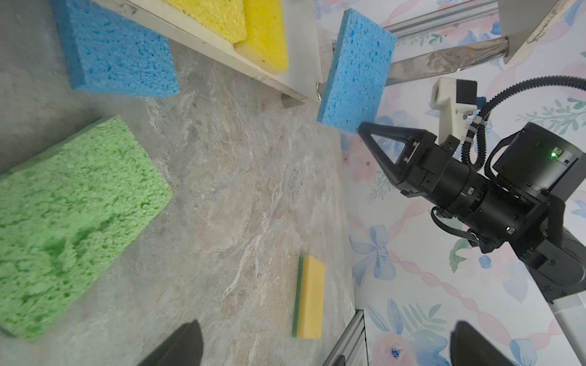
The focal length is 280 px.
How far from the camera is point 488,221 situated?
0.948 ft

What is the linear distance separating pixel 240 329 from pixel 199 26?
0.954ft

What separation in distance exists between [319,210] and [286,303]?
202 mm

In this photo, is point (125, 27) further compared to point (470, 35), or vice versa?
point (470, 35)

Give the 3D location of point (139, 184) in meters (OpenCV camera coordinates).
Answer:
(-0.112, 0.001, 0.222)

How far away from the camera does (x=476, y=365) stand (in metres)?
0.073

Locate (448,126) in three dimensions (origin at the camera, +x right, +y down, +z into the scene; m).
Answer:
(0.187, -0.063, 0.313)

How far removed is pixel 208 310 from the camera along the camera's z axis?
0.293 metres

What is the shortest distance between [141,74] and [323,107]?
0.174 m

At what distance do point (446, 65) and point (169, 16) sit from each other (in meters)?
0.346

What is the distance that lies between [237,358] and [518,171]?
35.6cm

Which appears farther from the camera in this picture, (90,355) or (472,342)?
(90,355)

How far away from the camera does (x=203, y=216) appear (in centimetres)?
30.0

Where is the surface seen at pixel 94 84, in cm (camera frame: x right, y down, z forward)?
(-13.2, -6.3, 20.5)

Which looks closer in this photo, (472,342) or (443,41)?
(472,342)

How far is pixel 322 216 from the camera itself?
0.586 meters

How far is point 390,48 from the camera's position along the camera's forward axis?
32.5 centimetres

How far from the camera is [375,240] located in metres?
0.779

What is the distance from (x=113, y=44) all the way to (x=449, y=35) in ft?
2.602

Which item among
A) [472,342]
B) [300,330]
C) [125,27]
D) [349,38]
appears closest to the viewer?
[472,342]

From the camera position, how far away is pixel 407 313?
0.731 meters

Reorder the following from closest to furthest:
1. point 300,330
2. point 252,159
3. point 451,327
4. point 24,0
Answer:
1. point 24,0
2. point 252,159
3. point 300,330
4. point 451,327

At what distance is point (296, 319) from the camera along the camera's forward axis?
444 millimetres
